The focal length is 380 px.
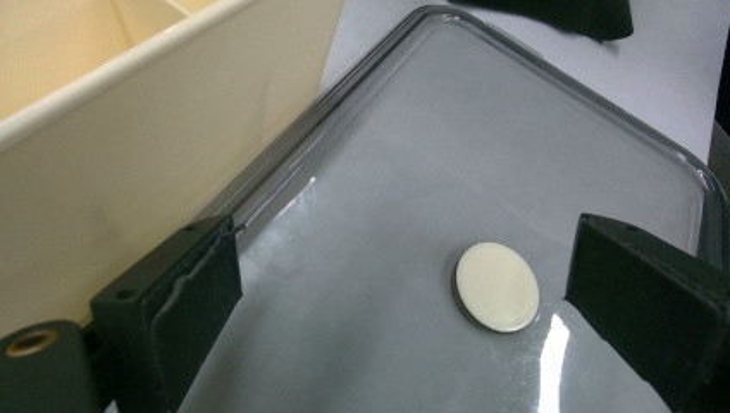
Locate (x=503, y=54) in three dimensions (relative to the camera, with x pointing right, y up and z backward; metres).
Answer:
(0.082, 0.091, -0.220)

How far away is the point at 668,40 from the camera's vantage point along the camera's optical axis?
285 millimetres

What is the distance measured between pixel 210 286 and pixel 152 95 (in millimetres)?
39

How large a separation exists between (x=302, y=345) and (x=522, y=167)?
0.13 meters

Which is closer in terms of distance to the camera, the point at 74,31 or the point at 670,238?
the point at 74,31

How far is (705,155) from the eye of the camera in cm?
22.9

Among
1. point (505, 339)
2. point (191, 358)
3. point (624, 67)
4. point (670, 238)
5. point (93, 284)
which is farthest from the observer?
point (624, 67)

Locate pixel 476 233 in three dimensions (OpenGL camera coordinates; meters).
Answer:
(0.047, -0.011, -0.158)

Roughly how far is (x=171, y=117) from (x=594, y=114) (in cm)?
22.6

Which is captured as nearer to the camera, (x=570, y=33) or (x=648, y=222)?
(x=648, y=222)

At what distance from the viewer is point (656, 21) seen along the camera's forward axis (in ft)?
0.97

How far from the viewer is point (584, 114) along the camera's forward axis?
21.5cm

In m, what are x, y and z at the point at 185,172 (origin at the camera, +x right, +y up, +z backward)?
(-0.050, 0.009, -0.103)

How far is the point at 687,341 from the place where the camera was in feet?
0.19

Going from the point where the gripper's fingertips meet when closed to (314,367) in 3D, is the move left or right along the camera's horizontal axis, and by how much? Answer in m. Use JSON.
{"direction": "left", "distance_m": 0.026}

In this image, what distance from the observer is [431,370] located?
0.419 feet

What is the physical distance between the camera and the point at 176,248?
0.237ft

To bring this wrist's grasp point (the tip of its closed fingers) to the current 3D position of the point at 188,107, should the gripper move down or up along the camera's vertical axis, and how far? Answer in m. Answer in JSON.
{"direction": "up", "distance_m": 0.030}

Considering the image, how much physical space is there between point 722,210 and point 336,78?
0.22 meters

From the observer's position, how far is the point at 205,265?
7.3cm

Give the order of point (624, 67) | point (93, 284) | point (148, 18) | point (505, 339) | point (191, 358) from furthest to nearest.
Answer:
point (624, 67) → point (505, 339) → point (148, 18) → point (93, 284) → point (191, 358)

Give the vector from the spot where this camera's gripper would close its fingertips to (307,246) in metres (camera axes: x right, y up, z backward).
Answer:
(-0.031, -0.007, -0.023)

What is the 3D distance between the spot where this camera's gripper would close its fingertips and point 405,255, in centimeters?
3.4

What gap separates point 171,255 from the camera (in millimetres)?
69

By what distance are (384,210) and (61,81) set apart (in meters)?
0.12

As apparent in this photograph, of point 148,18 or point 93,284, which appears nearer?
point 93,284
